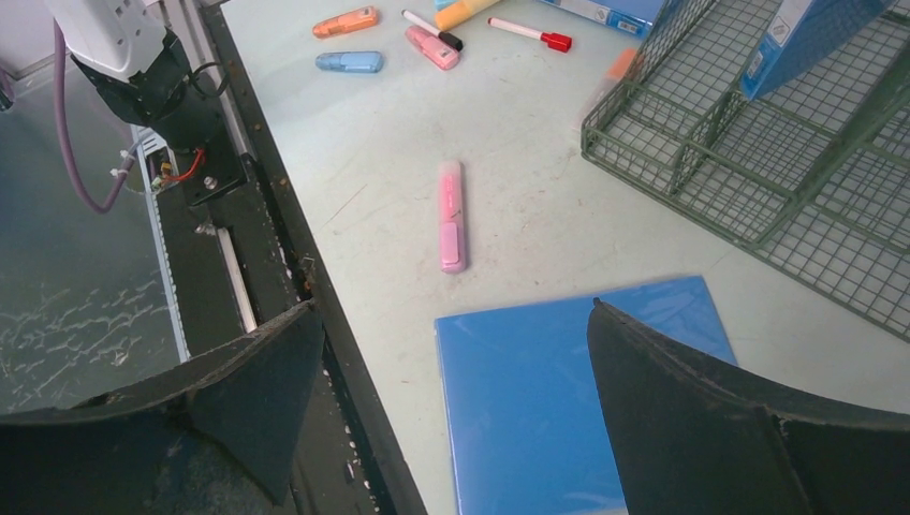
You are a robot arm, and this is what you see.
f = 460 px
Camera's-eye view: which sideways move, left or right, would risk hitting the blue folder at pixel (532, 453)?
Answer: right
If the gripper's lateral error is its position minus the blue folder's, with leftward positive in the camera view, is that error negative or positive?
Answer: positive
